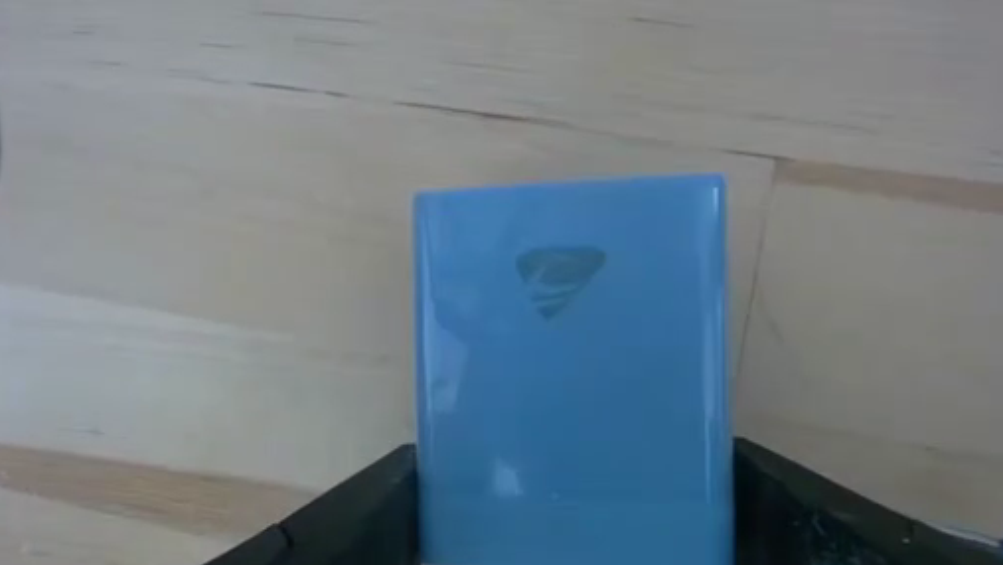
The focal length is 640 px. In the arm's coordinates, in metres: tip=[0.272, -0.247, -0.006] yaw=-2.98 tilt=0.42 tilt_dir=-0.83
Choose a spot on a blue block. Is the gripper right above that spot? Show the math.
Blue block: pixel (569, 271)
Spot straight below the gripper: (578, 471)
Error right in the picture ≈ 0.002 m
Error up in the picture ≈ 0.031 m
Picture right, in the arm's axes = (cos(yaw), sin(yaw)) = (cos(-2.98), sin(-2.98)) = (-0.987, -0.161)
Picture up, in the arm's axes = (-sin(yaw), cos(yaw)) = (0.161, -0.987)
Move = error right × picture right + error up × picture up = 0.002 × (-0.987, -0.161) + 0.031 × (0.161, -0.987) = (0.003, -0.031) m
New position = tip + move = (0.272, -0.247) + (0.003, -0.031) = (0.275, -0.278) m
Length of the move = √(0.003² + (-0.031)²) = 0.031 m
Lined up (within 0.02 m)? 0.031 ≥ 0.02, so no
